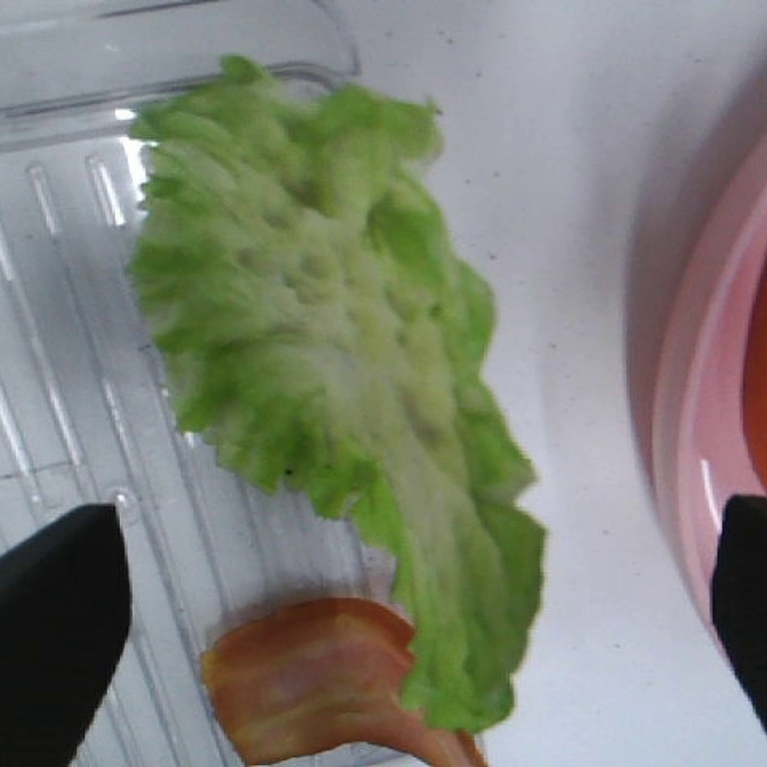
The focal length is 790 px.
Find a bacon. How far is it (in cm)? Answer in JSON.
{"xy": [320, 695], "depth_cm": 20.0}
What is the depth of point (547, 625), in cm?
21.4
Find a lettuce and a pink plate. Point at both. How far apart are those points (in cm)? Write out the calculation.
Lettuce: pixel (336, 414), depth: about 16.3 cm
Pink plate: pixel (697, 464), depth: about 18.9 cm
Offset across the image: about 8.5 cm
Depth offset = 18.9 - 16.3 = 2.6 cm
Straight-line distance = sqrt(offset across the image^2 + depth offset^2) = sqrt(8.5^2 + 2.6^2) = 8.9 cm
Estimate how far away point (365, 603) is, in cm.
19.4
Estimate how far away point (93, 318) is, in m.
0.167
